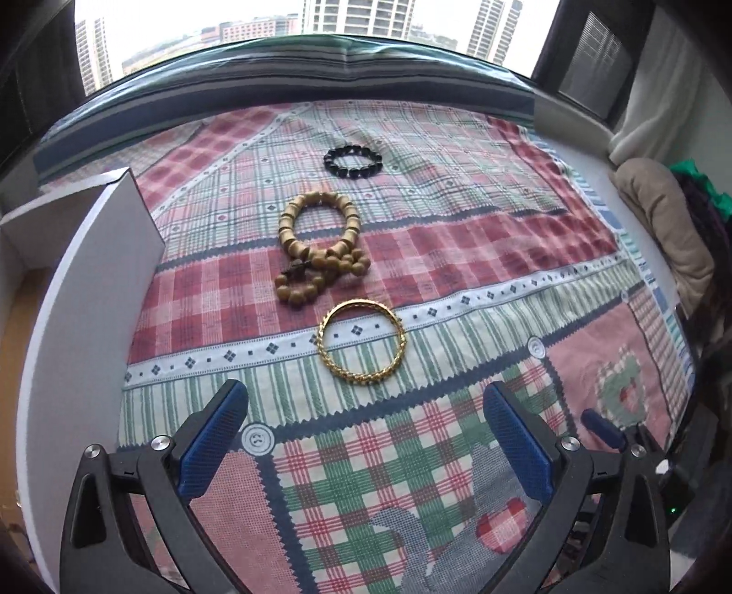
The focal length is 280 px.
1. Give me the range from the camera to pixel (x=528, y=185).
approx. 369 mm
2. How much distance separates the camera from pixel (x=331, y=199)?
approx. 275 mm
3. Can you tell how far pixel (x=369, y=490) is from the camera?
approx. 157 mm
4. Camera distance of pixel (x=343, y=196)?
approx. 273 mm
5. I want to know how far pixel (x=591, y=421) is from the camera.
approx. 186 mm
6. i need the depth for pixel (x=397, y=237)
approx. 272 mm
